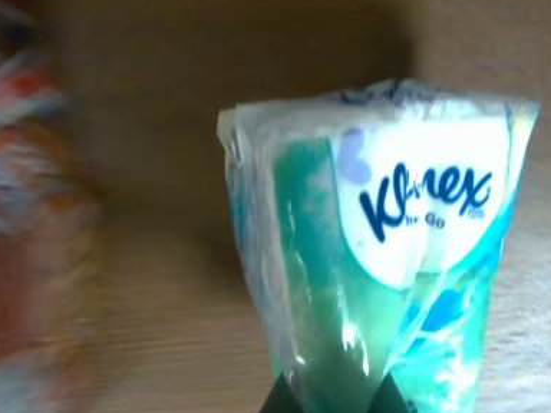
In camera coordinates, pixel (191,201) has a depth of 5 inches.
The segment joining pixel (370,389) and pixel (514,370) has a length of 3 inches.
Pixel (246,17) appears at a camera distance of 4 inches.
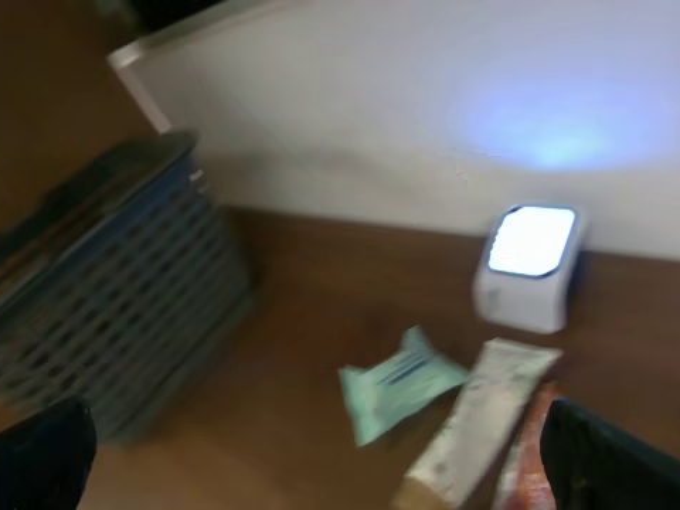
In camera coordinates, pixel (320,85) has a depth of 26 inches.
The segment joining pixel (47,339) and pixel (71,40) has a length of 25 inches.
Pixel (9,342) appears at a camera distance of 19 inches.
